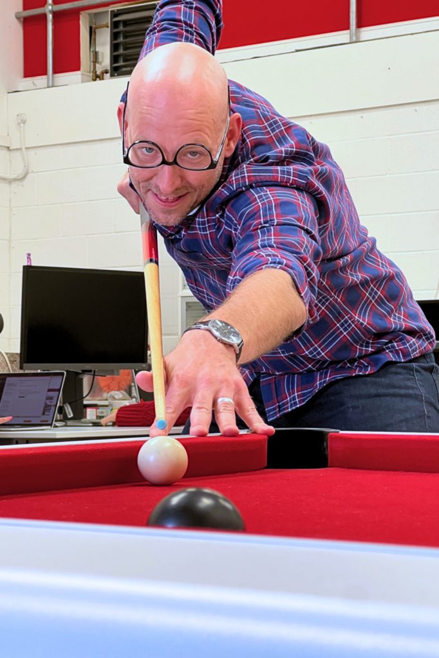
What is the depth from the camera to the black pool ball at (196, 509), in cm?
69.4
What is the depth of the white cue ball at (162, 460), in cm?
119.1
